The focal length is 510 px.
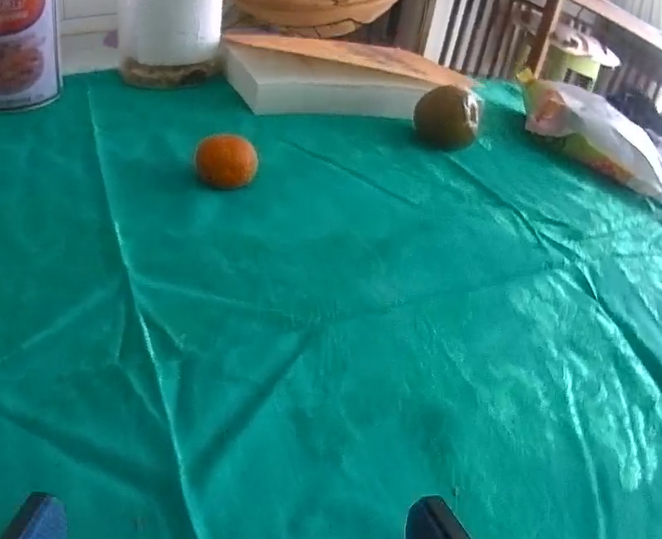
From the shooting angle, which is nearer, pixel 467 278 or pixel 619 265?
pixel 467 278

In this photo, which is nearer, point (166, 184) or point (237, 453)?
point (237, 453)

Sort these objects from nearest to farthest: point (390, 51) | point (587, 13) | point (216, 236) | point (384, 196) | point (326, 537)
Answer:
point (326, 537) < point (216, 236) < point (384, 196) < point (390, 51) < point (587, 13)

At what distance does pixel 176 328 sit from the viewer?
0.592 ft

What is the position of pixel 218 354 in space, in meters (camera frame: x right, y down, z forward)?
(-0.040, 0.030, 0.175)

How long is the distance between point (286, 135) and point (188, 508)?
24.9 centimetres

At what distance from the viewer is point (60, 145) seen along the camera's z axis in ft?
0.896

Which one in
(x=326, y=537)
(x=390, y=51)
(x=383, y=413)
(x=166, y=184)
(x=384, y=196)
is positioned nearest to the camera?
(x=326, y=537)

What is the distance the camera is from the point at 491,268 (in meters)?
0.258

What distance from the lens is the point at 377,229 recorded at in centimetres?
26.0

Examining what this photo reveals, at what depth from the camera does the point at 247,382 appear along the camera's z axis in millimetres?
170

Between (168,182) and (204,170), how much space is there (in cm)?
2.1

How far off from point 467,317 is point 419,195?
3.95 inches

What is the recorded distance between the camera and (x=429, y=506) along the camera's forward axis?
102 mm

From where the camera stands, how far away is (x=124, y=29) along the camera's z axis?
342 millimetres

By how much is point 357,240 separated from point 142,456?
14.7 centimetres

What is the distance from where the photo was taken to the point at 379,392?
18.0 cm

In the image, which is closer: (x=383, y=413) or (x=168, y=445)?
(x=168, y=445)

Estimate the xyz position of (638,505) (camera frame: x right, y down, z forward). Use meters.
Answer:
(0.131, 0.085, 0.166)

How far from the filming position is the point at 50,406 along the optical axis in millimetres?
143

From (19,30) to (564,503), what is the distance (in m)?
0.395

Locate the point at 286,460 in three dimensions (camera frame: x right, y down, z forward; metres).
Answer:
(-0.013, 0.058, 0.149)

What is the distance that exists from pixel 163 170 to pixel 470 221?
0.173 m
